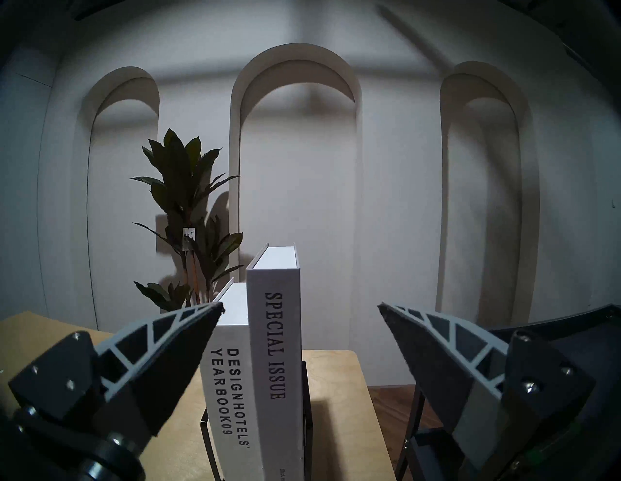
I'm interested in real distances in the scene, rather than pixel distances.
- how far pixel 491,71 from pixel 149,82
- approx. 2.51 meters
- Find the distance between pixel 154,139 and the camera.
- approx. 1.57 meters
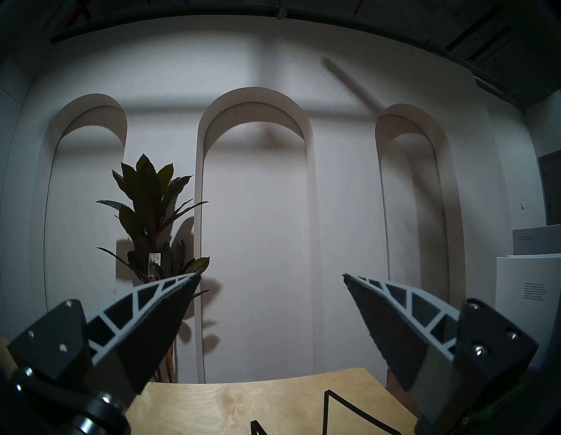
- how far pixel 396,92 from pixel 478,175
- approx. 1.10 meters
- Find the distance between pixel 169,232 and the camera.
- approx. 1.27 meters
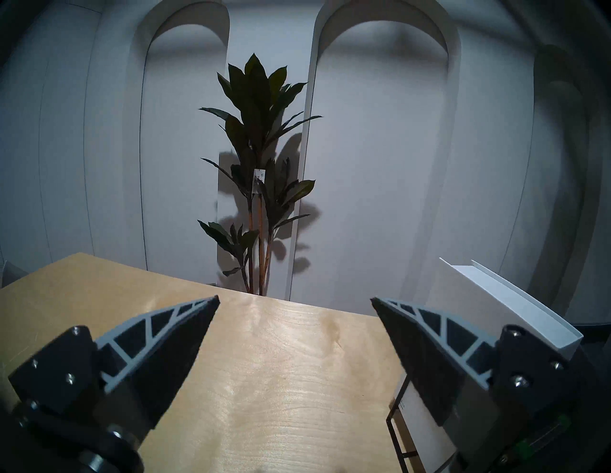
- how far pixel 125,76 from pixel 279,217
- approx. 1.47 meters
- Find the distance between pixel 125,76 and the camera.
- approx. 1.32 meters
